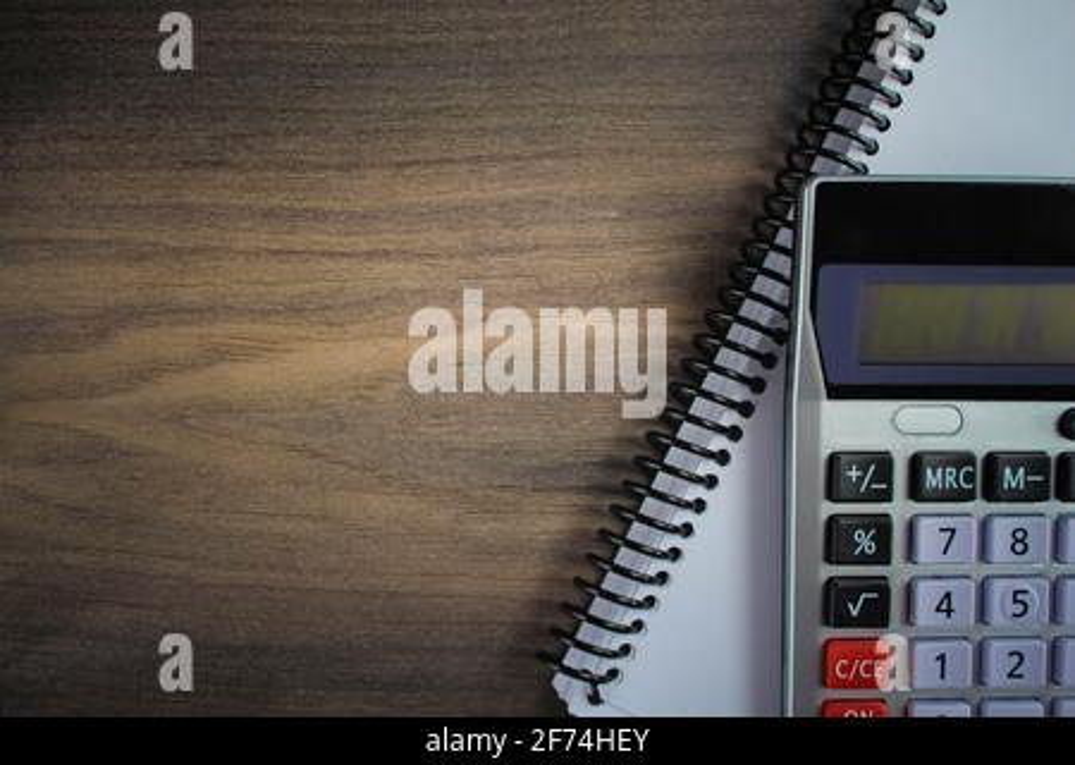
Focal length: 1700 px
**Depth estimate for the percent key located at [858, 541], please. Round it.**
Approximately 37 centimetres

